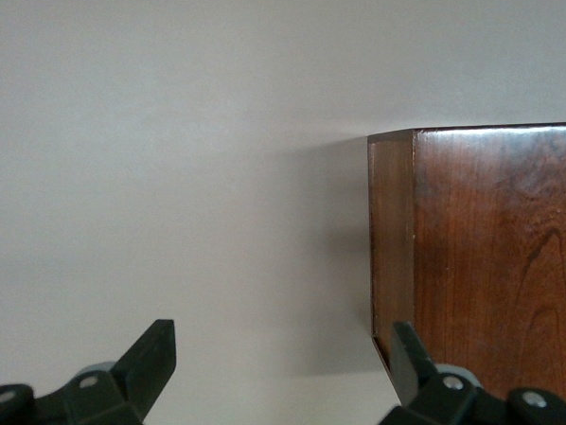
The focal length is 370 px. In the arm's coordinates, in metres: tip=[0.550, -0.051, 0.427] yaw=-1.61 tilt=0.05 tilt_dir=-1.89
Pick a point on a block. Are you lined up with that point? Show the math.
Block: pixel (488, 214)
Going straight down, the gripper lands at: (286, 213)
Error right in the image ≈ 0.218 m
Error up in the image ≈ 0.022 m
Image right, in the arm's axes = (cos(yaw), sin(yaw)) = (cos(-1.61), sin(-1.61)) = (-0.039, -0.999)
Image up, in the arm's axes = (-sin(yaw), cos(yaw)) = (0.999, -0.039)
Move = error right × image right + error up × image up = 0.218 × (-0.039, -0.999) + 0.022 × (0.999, -0.039) = (0.013, -0.219) m
New position = tip + move = (0.550, -0.051) + (0.013, -0.219) = (0.563, -0.270) m
Length of the move = √(0.013² + (-0.219)²) = 0.219 m
Lined up (within 0.02 m)? 0.219 ≥ 0.02, so no
